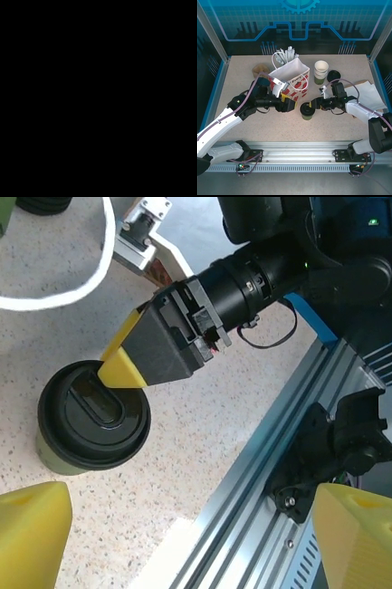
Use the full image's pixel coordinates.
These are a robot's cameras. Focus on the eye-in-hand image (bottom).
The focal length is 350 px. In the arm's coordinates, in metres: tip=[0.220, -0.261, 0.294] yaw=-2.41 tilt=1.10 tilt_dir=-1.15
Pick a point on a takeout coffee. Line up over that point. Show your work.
Takeout coffee: at (92, 422)
Going straight down, the gripper lands at: (25, 553)
Offset right in the picture ≈ 0.009 m
Offset up in the picture ≈ 0.082 m
Picture right, in the arm's axes = (cos(yaw), sin(yaw)) = (cos(-2.41), sin(-2.41)) = (-0.744, -0.668)
Picture up, in the arm's axes = (-sin(yaw), cos(yaw)) = (0.668, -0.744)
Move = offset right × picture right + offset up × picture up = 0.009 × (-0.744, -0.668) + 0.082 × (0.668, -0.744) = (0.048, -0.067) m
Goal = tip + move = (0.220, -0.261) + (0.048, -0.067) = (0.268, -0.328) m
Length of the move = √(0.048² + (-0.067)²) = 0.082 m
Lined up to begin with (within 0.02 m)? 0.082 ≥ 0.02, so no
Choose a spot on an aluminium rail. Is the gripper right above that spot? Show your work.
Aluminium rail: at (277, 453)
Going straight down, the gripper lands at: (25, 553)
Offset right in the picture ≈ 0.306 m
Offset up in the picture ≈ 0.140 m
Picture right, in the arm's axes = (cos(yaw), sin(yaw)) = (cos(-2.41), sin(-2.41)) = (-0.744, -0.668)
Picture up, in the arm's axes = (-sin(yaw), cos(yaw)) = (0.668, -0.744)
Move = offset right × picture right + offset up × picture up = 0.306 × (-0.744, -0.668) + 0.140 × (0.668, -0.744) = (-0.134, -0.309) m
Goal = tip + move = (0.220, -0.261) + (-0.134, -0.309) = (0.086, -0.570) m
Length of the move = √((-0.134)² + (-0.309)²) = 0.337 m
Lined up (within 0.02 m)? 0.337 ≥ 0.02, so no
